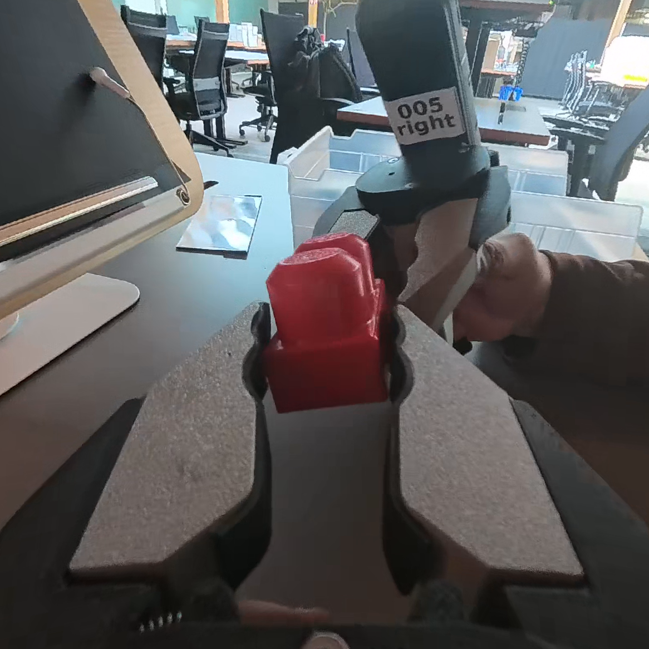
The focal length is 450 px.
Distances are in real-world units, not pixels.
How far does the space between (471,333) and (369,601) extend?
177 mm

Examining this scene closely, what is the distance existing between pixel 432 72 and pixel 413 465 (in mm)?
215

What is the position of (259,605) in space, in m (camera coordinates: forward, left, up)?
(0.174, 0.026, -0.114)

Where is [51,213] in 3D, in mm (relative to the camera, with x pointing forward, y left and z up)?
(244, 145, 58)

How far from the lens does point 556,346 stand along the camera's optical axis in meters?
0.308

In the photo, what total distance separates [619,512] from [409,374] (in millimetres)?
45

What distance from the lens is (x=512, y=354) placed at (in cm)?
33.3

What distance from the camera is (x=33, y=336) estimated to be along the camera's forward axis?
315mm

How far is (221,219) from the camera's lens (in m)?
0.551

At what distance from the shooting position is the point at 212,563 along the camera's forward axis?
2.57 inches

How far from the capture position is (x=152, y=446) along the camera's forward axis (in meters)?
0.081

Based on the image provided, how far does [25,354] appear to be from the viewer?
29.8 cm

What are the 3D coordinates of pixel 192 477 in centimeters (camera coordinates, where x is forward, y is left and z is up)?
(7.5, 2.3, -2.6)

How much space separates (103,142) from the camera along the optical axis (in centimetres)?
29.4

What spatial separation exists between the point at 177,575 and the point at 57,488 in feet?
0.090

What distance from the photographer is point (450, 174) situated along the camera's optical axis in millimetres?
233
